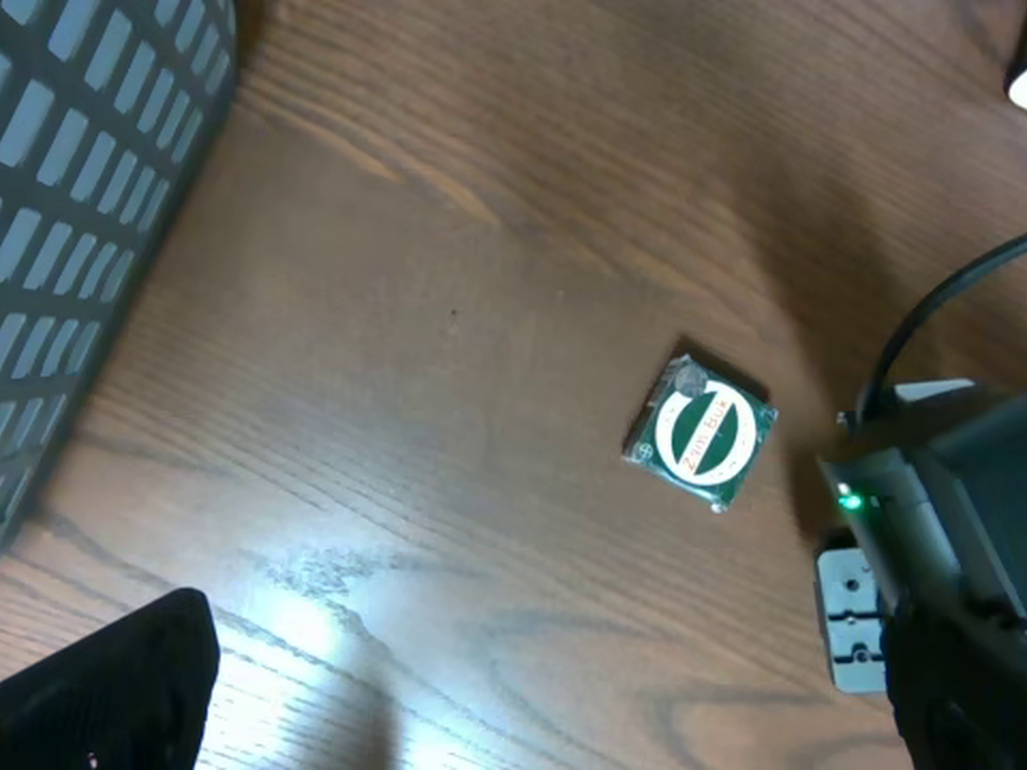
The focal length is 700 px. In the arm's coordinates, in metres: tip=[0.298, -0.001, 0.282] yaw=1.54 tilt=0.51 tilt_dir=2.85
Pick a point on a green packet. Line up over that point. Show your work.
Green packet: at (702, 426)
Spot straight below the gripper: (467, 465)
Error right in the picture ≈ 0.126 m
Error up in the picture ≈ 0.023 m
Picture right, in the arm's axes = (cos(yaw), sin(yaw)) = (cos(1.54), sin(1.54)) = (0.031, 1.000)
Picture up, in the arm's axes = (-sin(yaw), cos(yaw)) = (-1.000, 0.031)
Move = error right × picture right + error up × picture up = 0.126 × (0.031, 1.000) + 0.023 × (-1.000, 0.031) = (-0.019, 0.127) m
New position = tip + move = (0.298, -0.001) + (-0.019, 0.127) = (0.279, 0.126) m
Length of the move = √((-0.019)² + 0.127²) = 0.128 m
Already lined up (within 0.02 m)? 0.128 ≥ 0.02, so no
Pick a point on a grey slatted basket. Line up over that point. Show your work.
Grey slatted basket: at (41, 105)
Spot straight below the gripper: (467, 465)
Error right in the picture ≈ -0.137 m
Error up in the picture ≈ 0.122 m
Picture right, in the arm's axes = (cos(yaw), sin(yaw)) = (cos(1.54), sin(1.54)) = (0.031, 1.000)
Picture up, in the arm's axes = (-sin(yaw), cos(yaw)) = (-1.000, 0.031)
Move = error right × picture right + error up × picture up = -0.137 × (0.031, 1.000) + 0.122 × (-1.000, 0.031) = (-0.126, -0.133) m
New position = tip + move = (0.298, -0.001) + (-0.126, -0.133) = (0.172, -0.134) m
Length of the move = √((-0.126)² + (-0.133)²) = 0.183 m
Already lined up (within 0.02 m)? 0.183 ≥ 0.02, so no
